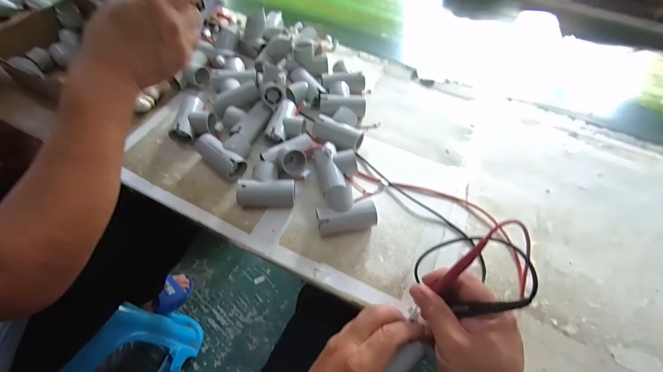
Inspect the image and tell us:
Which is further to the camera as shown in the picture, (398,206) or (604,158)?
(604,158)

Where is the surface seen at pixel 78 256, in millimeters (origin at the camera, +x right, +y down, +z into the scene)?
(-263, 74, 321)

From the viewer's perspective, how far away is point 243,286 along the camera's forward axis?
1.092 m

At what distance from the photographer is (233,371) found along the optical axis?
947 millimetres

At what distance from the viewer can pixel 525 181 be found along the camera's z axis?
17.77 inches

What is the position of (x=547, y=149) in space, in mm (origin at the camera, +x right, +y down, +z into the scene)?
(341, -57, 485)

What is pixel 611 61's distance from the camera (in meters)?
0.651

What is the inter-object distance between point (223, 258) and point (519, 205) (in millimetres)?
1013

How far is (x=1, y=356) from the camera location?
0.416 metres

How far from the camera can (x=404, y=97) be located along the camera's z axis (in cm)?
55.7

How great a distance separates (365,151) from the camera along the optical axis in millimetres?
475

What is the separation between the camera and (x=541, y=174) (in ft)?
1.506

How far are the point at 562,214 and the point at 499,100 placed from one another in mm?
236

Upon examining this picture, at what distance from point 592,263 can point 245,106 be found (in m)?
0.525

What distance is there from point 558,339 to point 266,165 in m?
0.399

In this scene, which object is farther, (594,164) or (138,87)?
(594,164)

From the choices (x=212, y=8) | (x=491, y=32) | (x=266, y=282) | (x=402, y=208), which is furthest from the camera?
(x=266, y=282)

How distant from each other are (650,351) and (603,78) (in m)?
0.538

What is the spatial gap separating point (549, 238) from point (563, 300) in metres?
0.078

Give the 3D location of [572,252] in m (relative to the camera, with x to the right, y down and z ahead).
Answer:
(0.308, 0.086, 0.393)

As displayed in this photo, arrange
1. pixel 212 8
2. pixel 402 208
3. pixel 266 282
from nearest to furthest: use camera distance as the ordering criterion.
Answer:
1. pixel 402 208
2. pixel 212 8
3. pixel 266 282

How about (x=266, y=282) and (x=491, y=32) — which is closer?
(x=491, y=32)

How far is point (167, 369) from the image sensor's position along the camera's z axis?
82.7 centimetres
